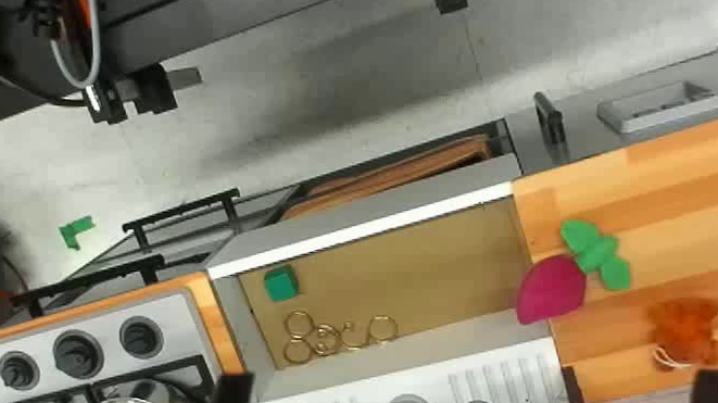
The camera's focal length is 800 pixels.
To move the orange-brown toy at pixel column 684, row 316 toward the middle of the image, do I slide it left or right?
Answer: left
If the image is rotated 180 degrees, which side of the orange-brown toy does the green block at pixel column 278, row 280 end up on: left or right?
Answer: right
